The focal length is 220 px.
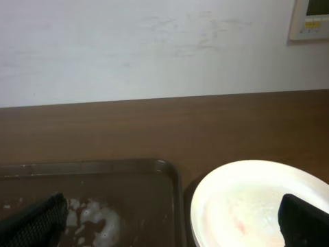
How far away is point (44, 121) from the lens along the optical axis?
0.564 meters

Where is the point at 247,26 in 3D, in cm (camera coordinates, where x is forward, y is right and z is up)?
(55.1, 20.9, 24.5)

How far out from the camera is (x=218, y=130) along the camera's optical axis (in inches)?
18.61

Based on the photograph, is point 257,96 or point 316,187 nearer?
point 316,187

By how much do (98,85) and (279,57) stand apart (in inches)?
19.80

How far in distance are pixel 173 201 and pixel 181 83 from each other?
389 mm

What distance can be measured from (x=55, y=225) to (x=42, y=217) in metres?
0.011

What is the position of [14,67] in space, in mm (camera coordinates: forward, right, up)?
(597, -397, 150)

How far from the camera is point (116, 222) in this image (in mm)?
287

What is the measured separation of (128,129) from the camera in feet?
1.645

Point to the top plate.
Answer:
(276,206)

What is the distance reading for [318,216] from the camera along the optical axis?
0.070 meters

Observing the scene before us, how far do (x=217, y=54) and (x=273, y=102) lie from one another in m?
0.194

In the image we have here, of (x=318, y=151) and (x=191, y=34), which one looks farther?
(x=191, y=34)

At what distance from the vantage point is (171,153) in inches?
16.17

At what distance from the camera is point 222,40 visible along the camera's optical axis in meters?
0.571

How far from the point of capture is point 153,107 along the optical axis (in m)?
0.598

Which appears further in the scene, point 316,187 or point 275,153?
point 275,153
